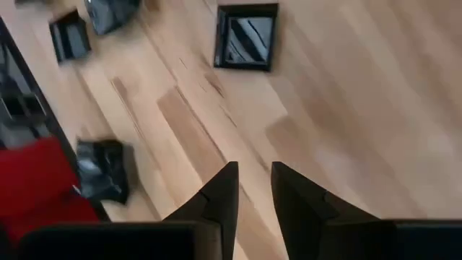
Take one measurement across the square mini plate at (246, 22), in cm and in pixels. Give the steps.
Real span ~ 6.0 cm
Opposite edges: (216, 33), (273, 37)
Span in the image = sqrt((273 - 216)**2 + (37 - 33)**2) = 57 px
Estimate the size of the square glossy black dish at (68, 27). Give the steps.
Real span ~ 6.0 cm
Opposite edges: (65, 15), (75, 58)
Span in the image = sqrt((75 - 65)**2 + (58 - 15)**2) = 44 px
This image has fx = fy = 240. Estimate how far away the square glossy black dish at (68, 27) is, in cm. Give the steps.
Depth = focal length * real span / span in the image = 240 * 6.0 / 44 = 32.7 cm
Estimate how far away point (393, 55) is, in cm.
19.3
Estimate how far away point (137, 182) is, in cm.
31.9
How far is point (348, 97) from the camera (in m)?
0.210
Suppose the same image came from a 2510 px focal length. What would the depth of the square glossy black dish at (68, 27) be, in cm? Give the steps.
Depth = focal length * real span / span in the image = 2510 * 6.0 / 44 = 342.3 cm
